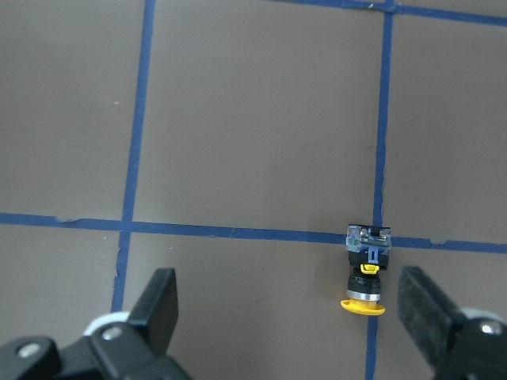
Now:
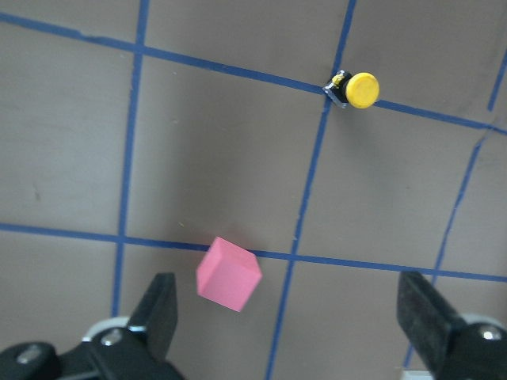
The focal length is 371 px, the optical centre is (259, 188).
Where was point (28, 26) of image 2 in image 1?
out of view
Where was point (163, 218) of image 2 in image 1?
out of view
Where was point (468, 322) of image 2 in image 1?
on the gripper
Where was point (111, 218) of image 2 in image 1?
out of view
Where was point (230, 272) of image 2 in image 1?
out of view
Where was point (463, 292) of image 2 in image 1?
out of view
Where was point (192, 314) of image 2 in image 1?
out of view
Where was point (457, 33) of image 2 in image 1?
out of view
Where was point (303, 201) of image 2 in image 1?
out of view
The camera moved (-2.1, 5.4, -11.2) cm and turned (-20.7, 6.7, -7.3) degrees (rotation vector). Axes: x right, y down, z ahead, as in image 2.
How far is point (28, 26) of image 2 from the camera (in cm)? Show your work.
Same point in image 1: out of view, so can't triangulate
Depth by eye ~ 40.0 cm
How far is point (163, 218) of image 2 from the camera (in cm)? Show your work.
Same point in image 1: out of view, so can't triangulate
Depth by eye ~ 48.9 cm
